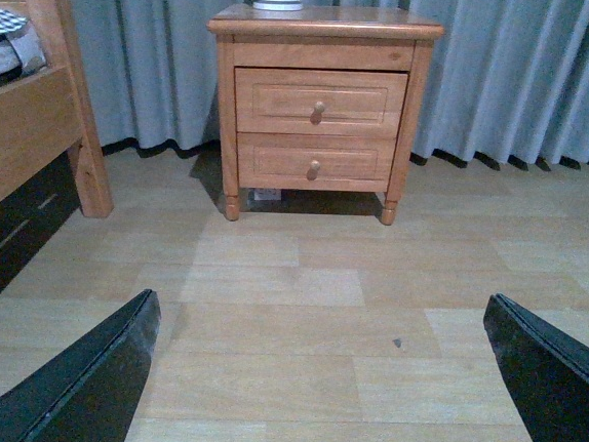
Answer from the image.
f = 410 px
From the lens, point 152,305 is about ninety-five millimetres away.
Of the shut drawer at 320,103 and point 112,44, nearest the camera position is the shut drawer at 320,103.
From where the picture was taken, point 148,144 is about one thousand two hundred seventy-four millimetres away.
